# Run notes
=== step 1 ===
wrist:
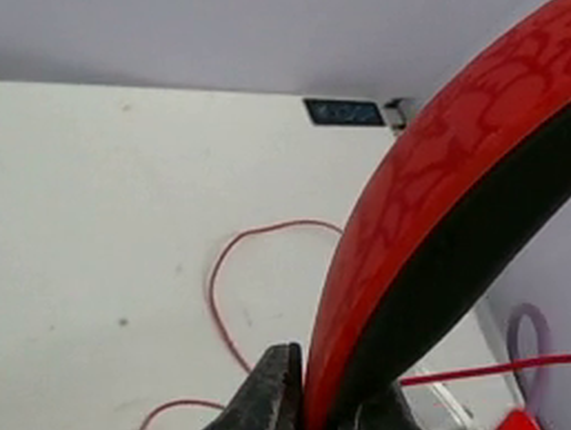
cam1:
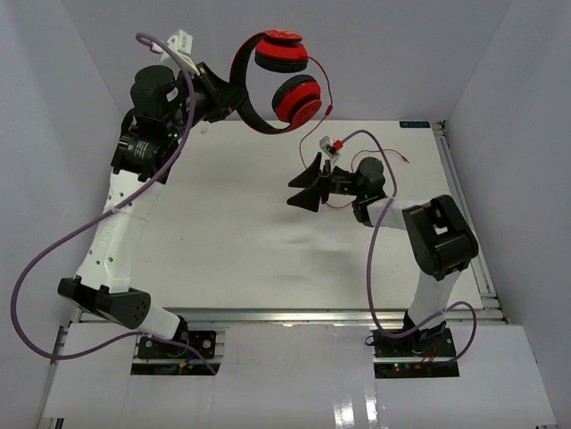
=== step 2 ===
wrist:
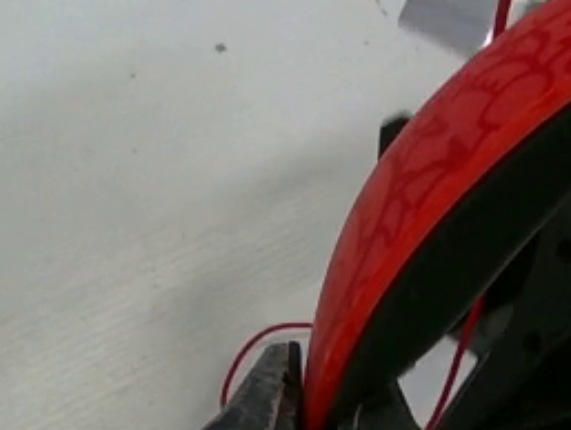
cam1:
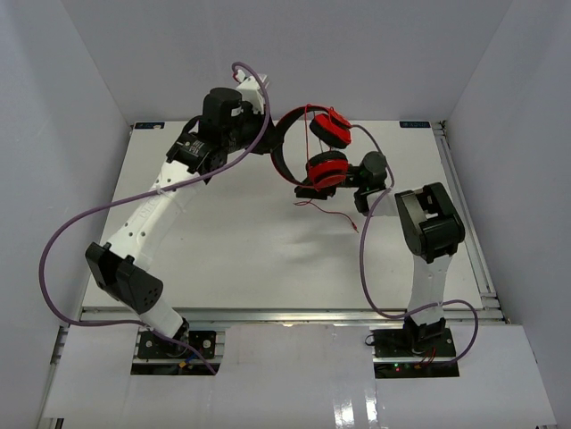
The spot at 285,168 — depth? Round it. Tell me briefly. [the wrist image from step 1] Maybe 85 cm.
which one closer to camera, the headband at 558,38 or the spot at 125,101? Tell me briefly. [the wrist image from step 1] Looks like the headband at 558,38.
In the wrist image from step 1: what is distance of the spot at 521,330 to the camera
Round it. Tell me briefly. Roughly 93 cm.
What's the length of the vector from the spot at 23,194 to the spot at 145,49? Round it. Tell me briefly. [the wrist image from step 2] ~11 cm
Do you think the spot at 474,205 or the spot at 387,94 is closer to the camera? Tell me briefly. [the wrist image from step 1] The spot at 474,205 is closer to the camera.
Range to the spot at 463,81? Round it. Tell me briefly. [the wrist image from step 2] Roughly 11 cm.
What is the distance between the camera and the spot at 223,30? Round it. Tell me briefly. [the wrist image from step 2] Roughly 53 cm from the viewpoint.
